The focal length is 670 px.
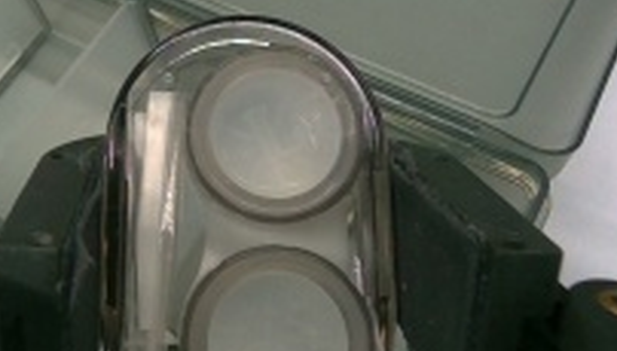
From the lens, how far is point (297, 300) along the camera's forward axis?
8.0 cm

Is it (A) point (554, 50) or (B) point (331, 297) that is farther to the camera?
(A) point (554, 50)

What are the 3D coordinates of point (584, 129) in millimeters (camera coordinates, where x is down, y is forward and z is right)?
(-11, 175, 65)

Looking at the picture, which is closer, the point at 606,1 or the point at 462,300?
the point at 462,300

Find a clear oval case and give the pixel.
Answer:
(242, 233)

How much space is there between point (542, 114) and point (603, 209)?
26 millimetres

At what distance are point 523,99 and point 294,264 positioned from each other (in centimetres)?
11.8

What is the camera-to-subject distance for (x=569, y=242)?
0.556ft

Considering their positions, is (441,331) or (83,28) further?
(83,28)

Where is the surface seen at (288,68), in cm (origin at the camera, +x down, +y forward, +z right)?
(-1.3, 8.2, -0.3)

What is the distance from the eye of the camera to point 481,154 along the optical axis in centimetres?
12.7

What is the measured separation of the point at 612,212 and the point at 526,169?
5.5 cm

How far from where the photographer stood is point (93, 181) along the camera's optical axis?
0.268ft

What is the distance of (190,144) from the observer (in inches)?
3.15

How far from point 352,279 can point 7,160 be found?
0.088 m

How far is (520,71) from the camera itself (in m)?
0.184

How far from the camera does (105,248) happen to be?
83mm

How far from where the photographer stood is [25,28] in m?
0.189
